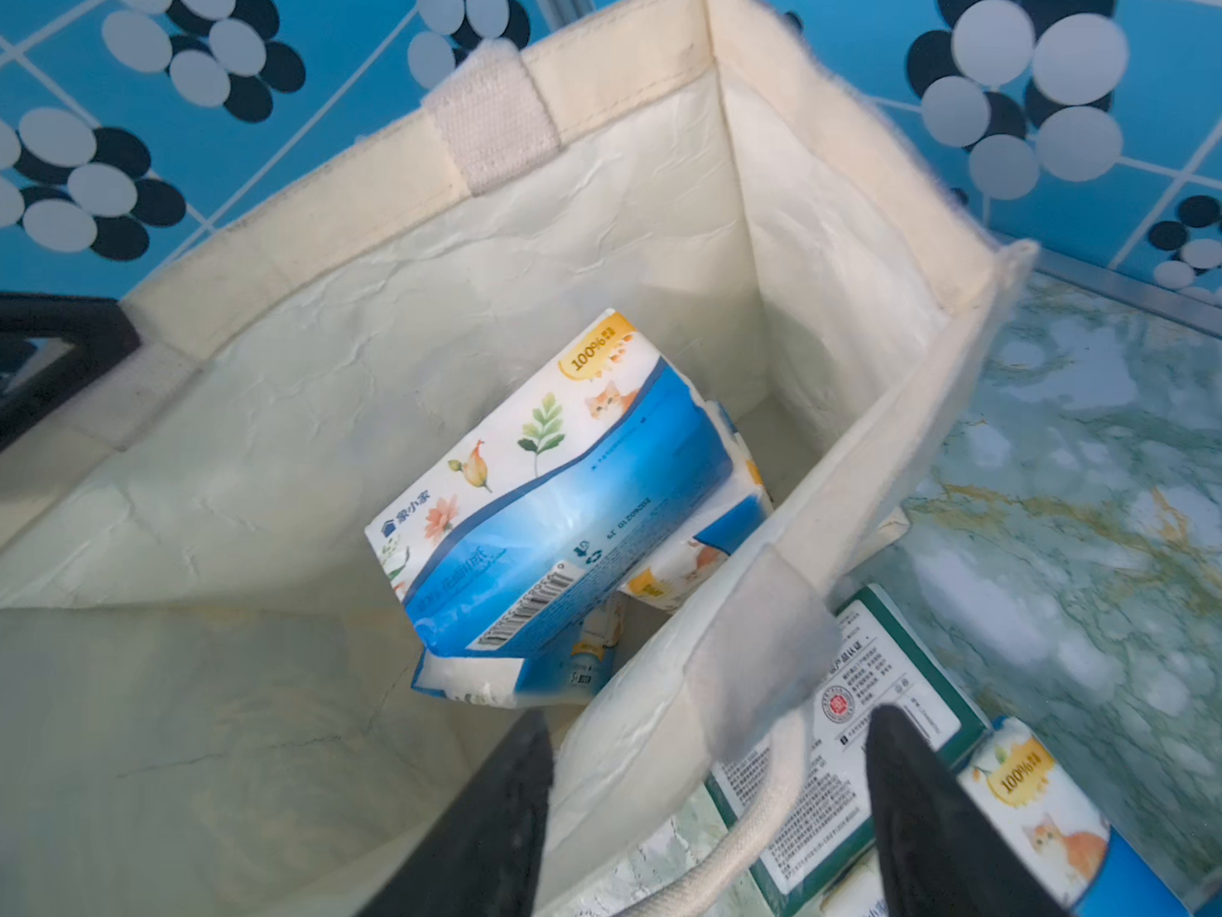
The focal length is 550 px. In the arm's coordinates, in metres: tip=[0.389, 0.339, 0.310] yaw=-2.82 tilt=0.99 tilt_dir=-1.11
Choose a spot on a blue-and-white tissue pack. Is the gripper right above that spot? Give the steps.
Blue-and-white tissue pack: pixel (512, 538)
Where the gripper would land: (799, 753)
Error right in the picture ≈ -0.088 m
Error up in the picture ≈ 0.064 m
Picture right, in the arm's axes = (cos(yaw), sin(yaw)) = (cos(-2.82), sin(-2.82)) = (-0.949, -0.316)
Picture up, in the arm's axes = (-sin(yaw), cos(yaw)) = (0.316, -0.949)
Move = error right · picture right + error up · picture up = -0.088 · (-0.949, -0.316) + 0.064 · (0.316, -0.949) = (0.104, -0.033) m
Goal = tip + move = (0.389, 0.339) + (0.104, -0.033) = (0.493, 0.306) m
Length of the move = √(0.104² + (-0.033)²) = 0.109 m
Lined up (within 0.02 m)? 0.109 ≥ 0.02, so no
